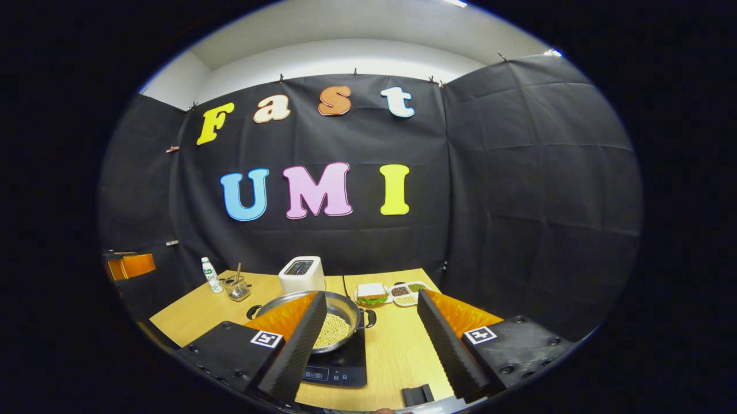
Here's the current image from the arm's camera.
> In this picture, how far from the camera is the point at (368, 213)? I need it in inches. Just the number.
41.1
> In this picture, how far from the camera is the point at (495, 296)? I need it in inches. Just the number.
28.3
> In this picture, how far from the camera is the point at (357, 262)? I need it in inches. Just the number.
41.4
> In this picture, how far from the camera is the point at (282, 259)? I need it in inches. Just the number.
39.1
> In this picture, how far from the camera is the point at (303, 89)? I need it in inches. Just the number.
35.7
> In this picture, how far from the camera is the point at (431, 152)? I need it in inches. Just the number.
41.8
